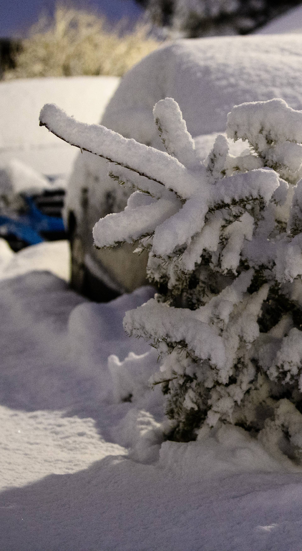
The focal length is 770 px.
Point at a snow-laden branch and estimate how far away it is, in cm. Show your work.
Position in the image: (119, 150)
Opposite edges: (40, 113), (197, 186)
Span in pixels = √((197 − 40)² + (186 − 113)²) = 173 px
Actual span ≈ 42.0 cm
Depth = focal length × actual span / span in pixels = 770 × 42.0 / 173 = 186.9 cm
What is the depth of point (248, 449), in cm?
196.8
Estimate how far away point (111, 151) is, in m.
1.866
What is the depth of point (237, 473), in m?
1.943
